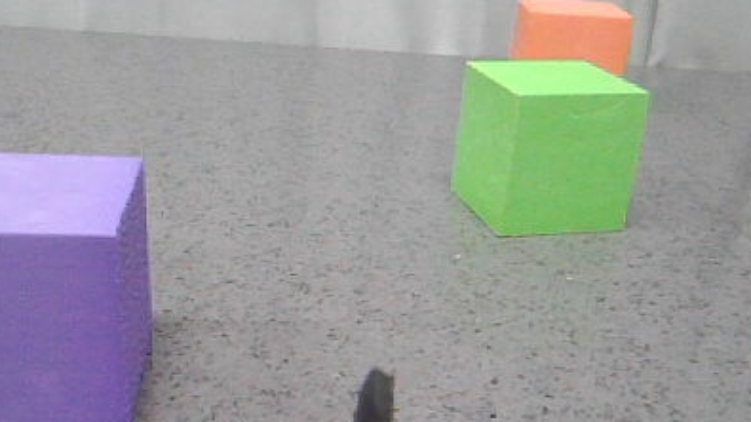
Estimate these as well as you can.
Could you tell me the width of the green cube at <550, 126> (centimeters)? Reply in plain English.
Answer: Edge to edge, the green cube at <550, 126> spans 8.1 cm.
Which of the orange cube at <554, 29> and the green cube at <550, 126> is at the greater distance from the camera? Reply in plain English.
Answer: Of the orange cube at <554, 29> and the green cube at <550, 126>, the more remote from the camera is the orange cube.
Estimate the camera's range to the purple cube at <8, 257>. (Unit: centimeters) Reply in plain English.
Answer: The camera sees the purple cube at <8, 257> at a depth of 23.1 cm.
